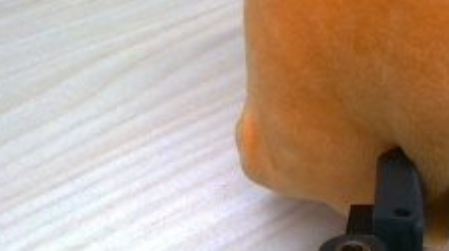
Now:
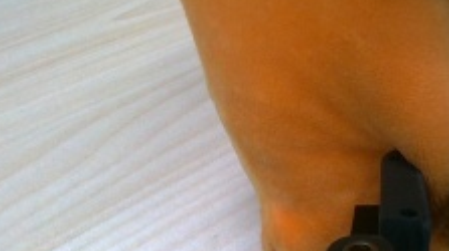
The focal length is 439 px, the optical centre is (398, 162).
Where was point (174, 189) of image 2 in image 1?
[183, 134]
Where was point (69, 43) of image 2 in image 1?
out of view
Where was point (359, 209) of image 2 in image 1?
on the gripper
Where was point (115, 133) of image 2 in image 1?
[123, 72]
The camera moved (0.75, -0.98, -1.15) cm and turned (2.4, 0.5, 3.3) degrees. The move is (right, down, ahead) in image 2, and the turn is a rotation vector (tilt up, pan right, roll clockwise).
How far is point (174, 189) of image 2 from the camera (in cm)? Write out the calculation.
In image 1: (183, 134)
Lens distortion: small
With the camera's turn undone = (183, 134) rotated by (-2.4, -0.5, -3.3) degrees = (178, 165)
Parallax in y = 165 - 189 = -24 px
Pixels from centre = 165 - 162 = 3 px
Depth = (focal length * move down - pixels from centre * move ahead) / parallax = (439 * (-0.98) - 3 * (-1.15)) / (-24) = (-430.22 - (-3.45)) / (-24) = -426.77 / (-24) = 17.8 cm
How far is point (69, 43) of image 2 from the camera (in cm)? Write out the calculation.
In image 1: out of view, so can't triangulate
Depth ~ 21.0 cm
